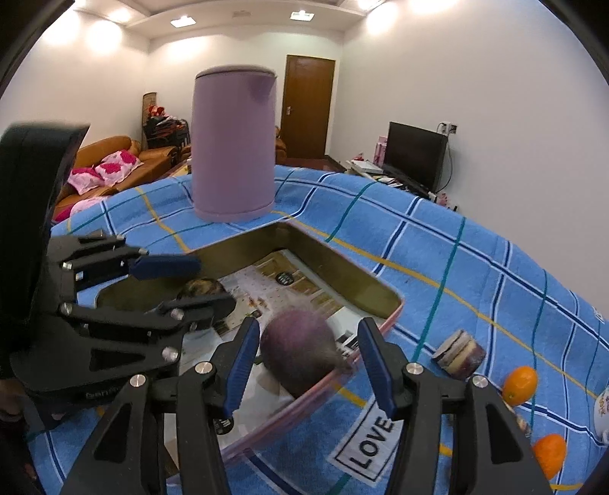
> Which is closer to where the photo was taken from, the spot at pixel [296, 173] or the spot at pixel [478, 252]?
the spot at pixel [478, 252]
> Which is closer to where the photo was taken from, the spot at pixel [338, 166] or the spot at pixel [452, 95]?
the spot at pixel [452, 95]
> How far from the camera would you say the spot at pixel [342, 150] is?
roughly 11.0 ft
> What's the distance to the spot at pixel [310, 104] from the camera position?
roughly 11.4 ft
